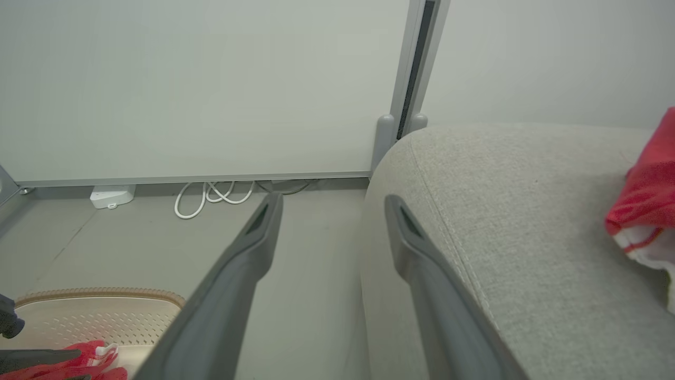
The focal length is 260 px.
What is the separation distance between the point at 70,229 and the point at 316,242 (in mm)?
599

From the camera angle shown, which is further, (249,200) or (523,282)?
(249,200)

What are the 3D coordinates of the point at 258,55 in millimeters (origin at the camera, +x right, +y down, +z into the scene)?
(-145, -251, 480)

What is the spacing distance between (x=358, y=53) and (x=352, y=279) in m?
0.454

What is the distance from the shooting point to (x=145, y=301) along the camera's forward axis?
34.1cm

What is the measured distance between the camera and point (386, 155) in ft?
1.216

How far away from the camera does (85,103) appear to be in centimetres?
50.1

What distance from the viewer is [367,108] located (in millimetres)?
571

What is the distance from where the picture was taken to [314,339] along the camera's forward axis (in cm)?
44.6

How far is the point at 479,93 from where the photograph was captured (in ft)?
1.868

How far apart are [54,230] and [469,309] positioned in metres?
0.895

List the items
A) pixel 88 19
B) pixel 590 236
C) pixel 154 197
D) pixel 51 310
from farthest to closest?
pixel 154 197 > pixel 88 19 > pixel 51 310 > pixel 590 236

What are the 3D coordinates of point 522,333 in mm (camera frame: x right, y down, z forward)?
(104, 80, 138)

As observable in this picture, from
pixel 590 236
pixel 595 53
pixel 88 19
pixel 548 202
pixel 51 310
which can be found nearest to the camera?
pixel 590 236

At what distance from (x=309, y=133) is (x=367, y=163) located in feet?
0.576

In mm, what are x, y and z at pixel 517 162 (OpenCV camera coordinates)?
(173, -25, 241)

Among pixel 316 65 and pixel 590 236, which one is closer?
pixel 590 236

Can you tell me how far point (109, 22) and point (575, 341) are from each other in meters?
0.695

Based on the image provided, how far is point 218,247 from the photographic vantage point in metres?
0.579

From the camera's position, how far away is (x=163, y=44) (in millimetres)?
451

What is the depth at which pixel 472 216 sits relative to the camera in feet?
0.666

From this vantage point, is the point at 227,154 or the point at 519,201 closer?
the point at 519,201
